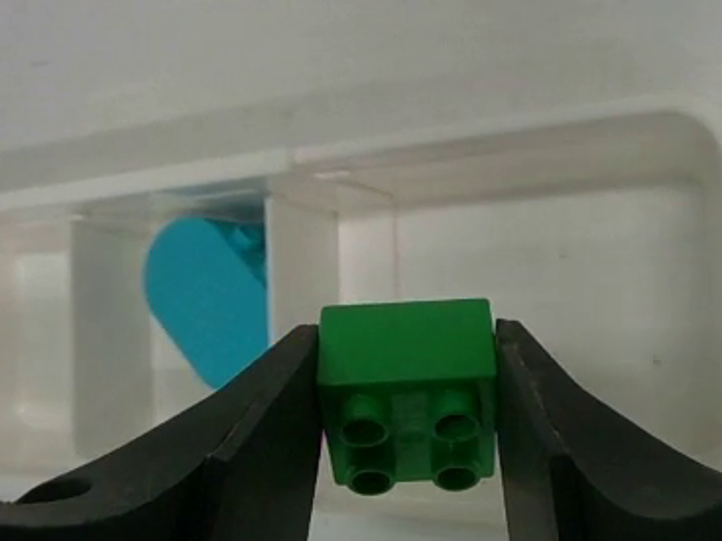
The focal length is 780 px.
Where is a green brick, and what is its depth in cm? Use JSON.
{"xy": [408, 370], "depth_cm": 13.6}
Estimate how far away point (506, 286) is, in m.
0.240
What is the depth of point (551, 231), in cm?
23.5
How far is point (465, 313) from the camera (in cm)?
14.5
